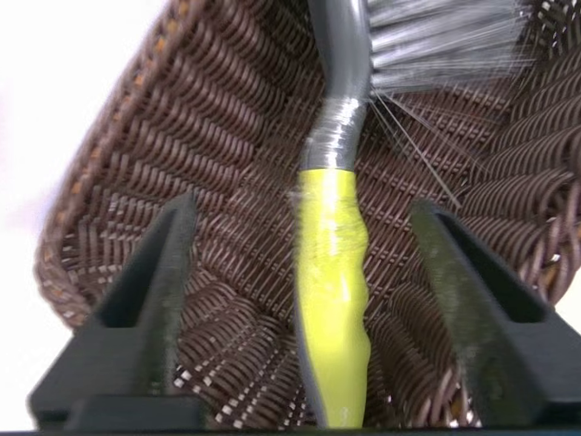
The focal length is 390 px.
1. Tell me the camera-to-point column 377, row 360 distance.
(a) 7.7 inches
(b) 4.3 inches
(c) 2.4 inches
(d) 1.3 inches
a
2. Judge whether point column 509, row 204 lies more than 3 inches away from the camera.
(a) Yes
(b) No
a
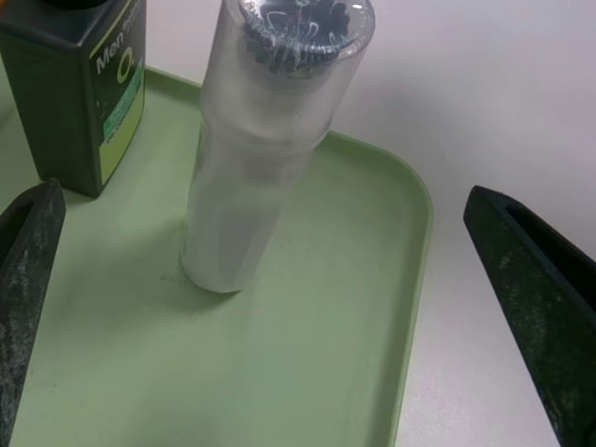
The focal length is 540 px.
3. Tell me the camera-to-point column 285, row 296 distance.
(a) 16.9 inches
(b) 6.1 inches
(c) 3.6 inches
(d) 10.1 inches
d
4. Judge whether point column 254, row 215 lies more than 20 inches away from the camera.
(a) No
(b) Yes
a
